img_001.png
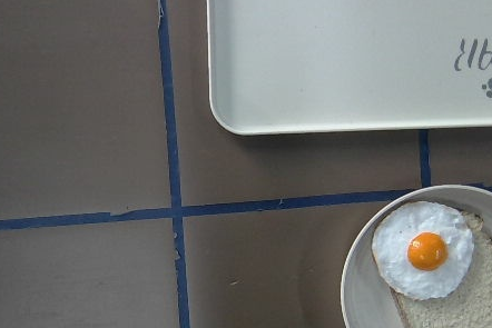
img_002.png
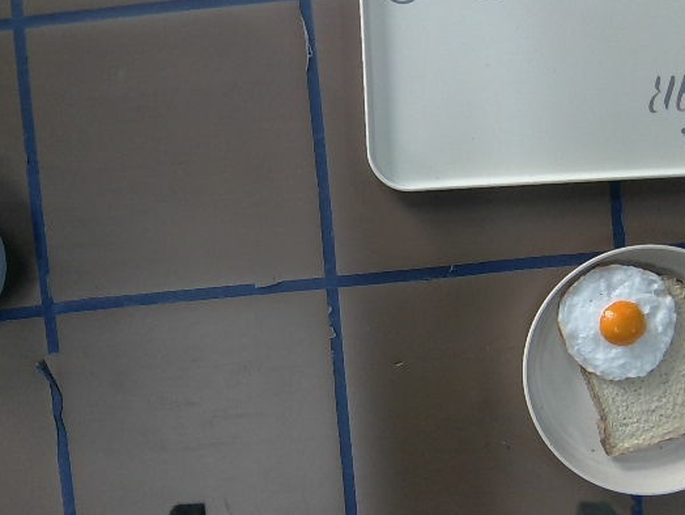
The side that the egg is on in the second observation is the right.
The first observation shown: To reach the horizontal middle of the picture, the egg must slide left.
